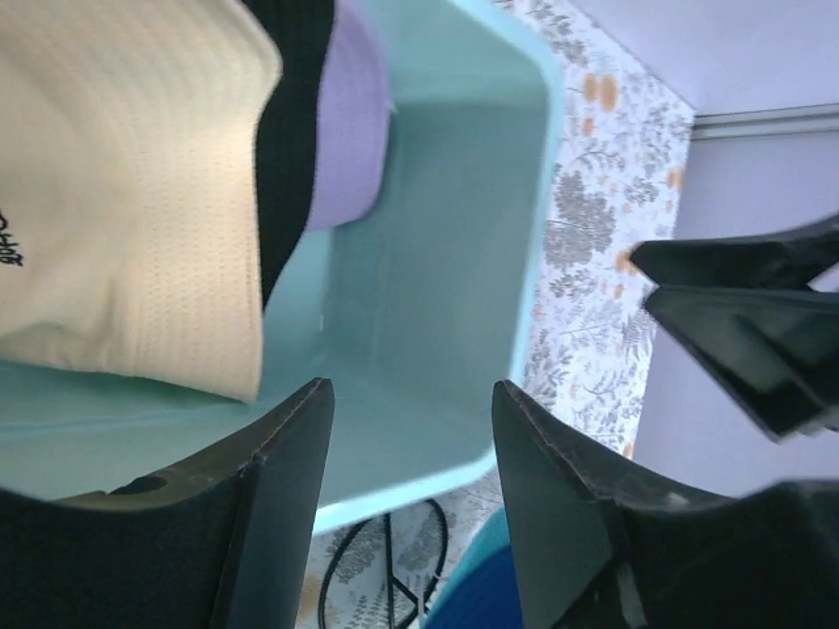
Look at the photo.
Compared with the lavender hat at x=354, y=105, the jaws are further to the right in the image.
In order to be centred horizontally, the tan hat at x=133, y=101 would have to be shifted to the right.
